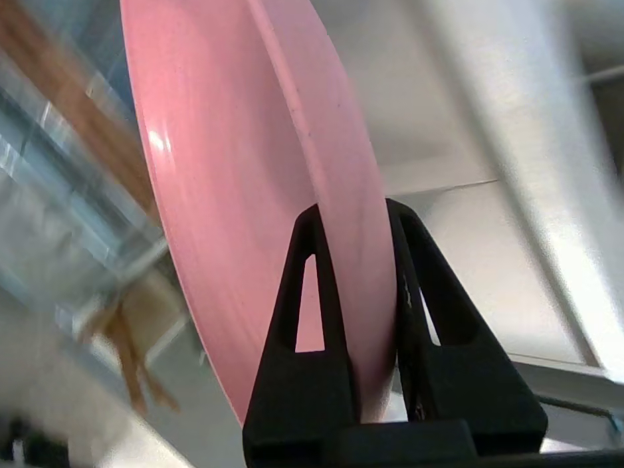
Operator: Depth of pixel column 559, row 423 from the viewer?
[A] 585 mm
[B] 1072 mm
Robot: A
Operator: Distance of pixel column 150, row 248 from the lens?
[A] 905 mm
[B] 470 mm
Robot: B
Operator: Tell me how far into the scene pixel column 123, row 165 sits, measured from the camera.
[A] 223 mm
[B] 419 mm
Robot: B
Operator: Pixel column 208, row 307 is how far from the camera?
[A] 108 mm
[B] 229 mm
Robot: B
